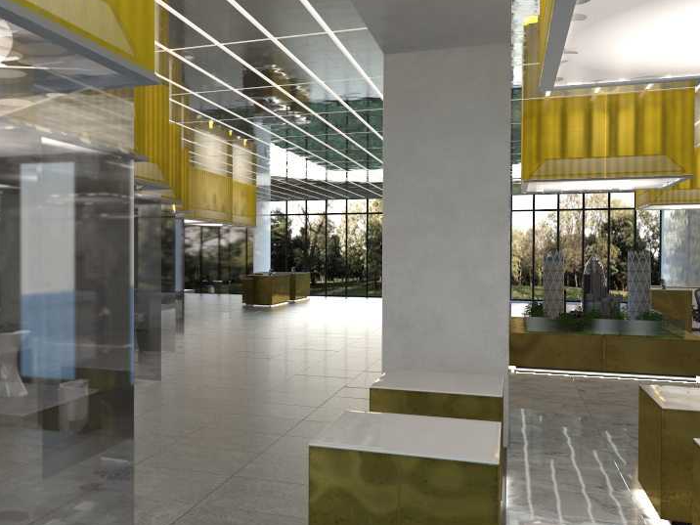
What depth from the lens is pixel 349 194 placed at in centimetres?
4804

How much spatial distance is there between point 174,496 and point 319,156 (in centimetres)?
2212

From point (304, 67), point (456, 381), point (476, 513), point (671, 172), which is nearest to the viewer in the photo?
point (476, 513)

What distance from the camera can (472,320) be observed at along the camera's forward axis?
12187 mm

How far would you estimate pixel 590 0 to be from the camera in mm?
5860

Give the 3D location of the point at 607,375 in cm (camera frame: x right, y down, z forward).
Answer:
(520, 241, 1994)

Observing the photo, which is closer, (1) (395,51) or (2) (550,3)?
(2) (550,3)

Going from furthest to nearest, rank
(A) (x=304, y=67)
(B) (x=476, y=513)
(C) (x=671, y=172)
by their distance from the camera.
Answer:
(C) (x=671, y=172), (A) (x=304, y=67), (B) (x=476, y=513)

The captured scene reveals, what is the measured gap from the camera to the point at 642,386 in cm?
1018

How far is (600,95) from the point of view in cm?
1958

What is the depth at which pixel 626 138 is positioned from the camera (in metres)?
19.5

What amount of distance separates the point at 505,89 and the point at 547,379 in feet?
27.9

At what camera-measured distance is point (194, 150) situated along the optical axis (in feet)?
87.1

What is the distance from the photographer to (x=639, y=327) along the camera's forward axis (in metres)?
20.2

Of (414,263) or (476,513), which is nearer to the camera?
(476,513)

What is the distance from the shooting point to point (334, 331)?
28.5 metres

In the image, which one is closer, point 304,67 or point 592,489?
point 592,489

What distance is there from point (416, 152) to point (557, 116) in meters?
8.29

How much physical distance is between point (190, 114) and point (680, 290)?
56.5ft

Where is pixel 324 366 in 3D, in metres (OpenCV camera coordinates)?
(-0.62, 2.37, 19.71)

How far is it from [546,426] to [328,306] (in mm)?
28878

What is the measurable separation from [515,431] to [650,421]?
151 inches

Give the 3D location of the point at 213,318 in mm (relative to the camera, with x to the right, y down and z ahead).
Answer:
(-5294, 2213, 33100)
